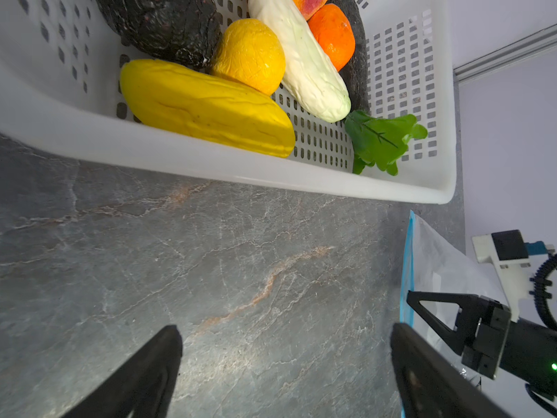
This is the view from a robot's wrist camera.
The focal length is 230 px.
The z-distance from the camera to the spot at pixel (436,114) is 254 mm.
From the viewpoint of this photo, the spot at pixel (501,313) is 239 mm away.
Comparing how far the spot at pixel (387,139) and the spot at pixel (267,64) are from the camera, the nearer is the spot at pixel (267,64).
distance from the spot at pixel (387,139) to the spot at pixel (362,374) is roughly 277 mm
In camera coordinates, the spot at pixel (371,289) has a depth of 330 mm.
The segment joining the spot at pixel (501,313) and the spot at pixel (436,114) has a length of 205 mm.
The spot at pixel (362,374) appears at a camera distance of 308 mm.
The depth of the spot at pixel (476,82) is 620 mm.
